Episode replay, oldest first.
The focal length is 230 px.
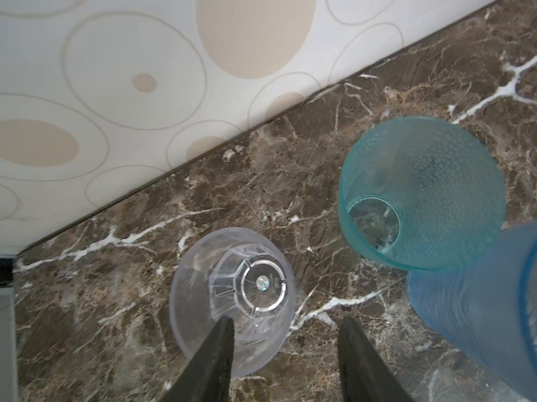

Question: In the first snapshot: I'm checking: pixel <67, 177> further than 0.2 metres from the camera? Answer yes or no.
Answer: Yes.

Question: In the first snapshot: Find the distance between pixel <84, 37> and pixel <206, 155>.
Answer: 0.145 metres.

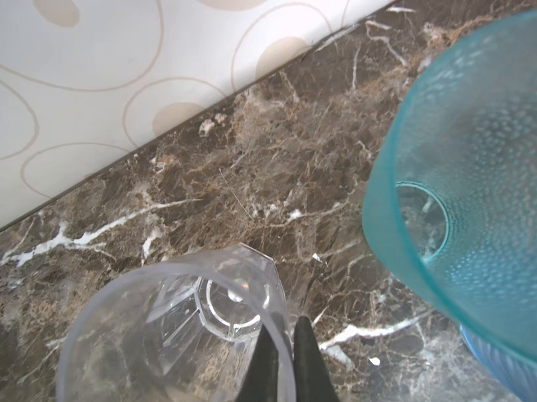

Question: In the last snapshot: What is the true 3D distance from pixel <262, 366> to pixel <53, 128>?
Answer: 0.232 metres.

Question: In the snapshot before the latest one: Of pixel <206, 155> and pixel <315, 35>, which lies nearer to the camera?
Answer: Pixel <315, 35>.

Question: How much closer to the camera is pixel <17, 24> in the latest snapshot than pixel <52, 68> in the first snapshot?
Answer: 0.039 metres.

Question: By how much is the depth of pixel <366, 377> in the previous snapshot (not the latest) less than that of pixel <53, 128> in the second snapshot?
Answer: 0.130 metres.

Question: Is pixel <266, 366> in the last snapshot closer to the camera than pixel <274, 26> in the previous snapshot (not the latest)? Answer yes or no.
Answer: Yes.

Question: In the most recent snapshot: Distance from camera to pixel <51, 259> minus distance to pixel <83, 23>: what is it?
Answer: 0.086 metres.

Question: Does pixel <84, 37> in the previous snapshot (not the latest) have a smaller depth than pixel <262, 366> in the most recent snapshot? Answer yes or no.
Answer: No.

